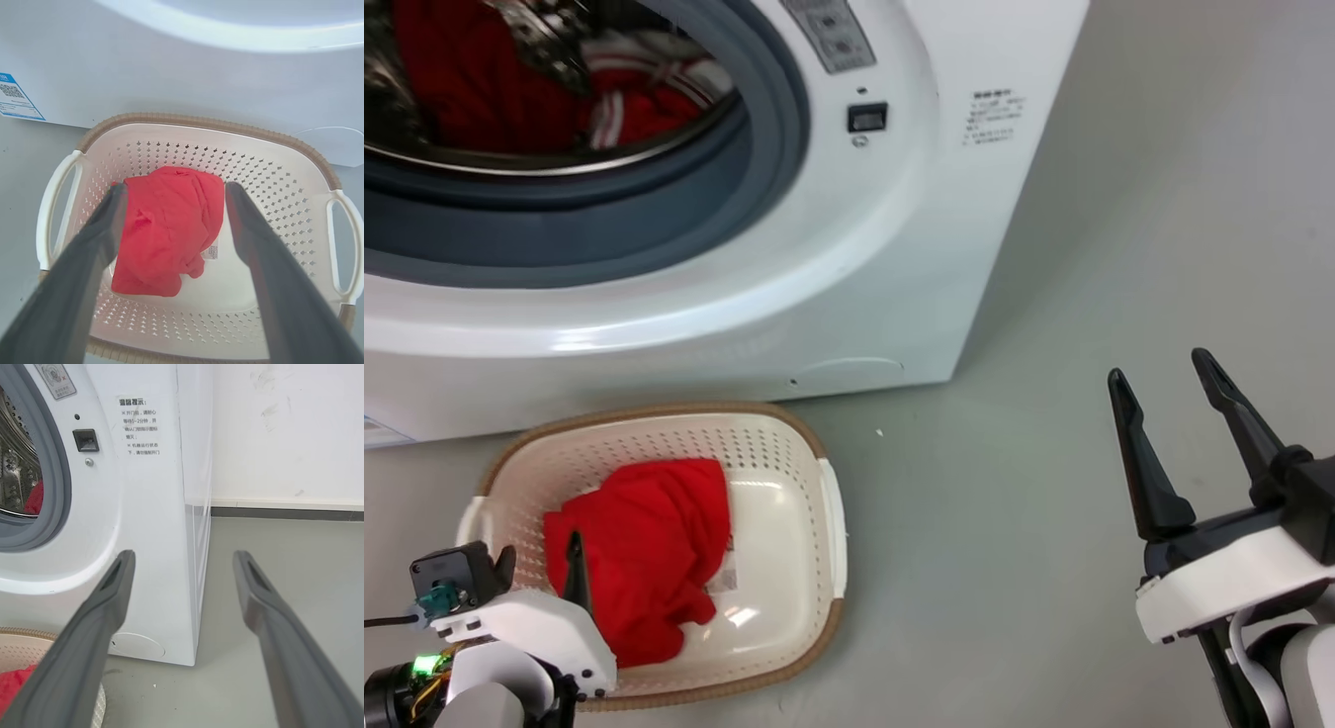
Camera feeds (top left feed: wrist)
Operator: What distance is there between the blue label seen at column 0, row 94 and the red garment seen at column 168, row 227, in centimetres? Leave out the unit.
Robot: 29.5
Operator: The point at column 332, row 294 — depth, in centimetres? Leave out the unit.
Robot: 24.9
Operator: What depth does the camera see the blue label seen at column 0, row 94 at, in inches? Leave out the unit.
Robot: 13.1
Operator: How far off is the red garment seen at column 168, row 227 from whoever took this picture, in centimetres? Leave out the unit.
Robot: 29.2
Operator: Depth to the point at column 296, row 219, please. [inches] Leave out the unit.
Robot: 12.9
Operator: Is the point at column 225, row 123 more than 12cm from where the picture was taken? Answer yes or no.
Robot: yes
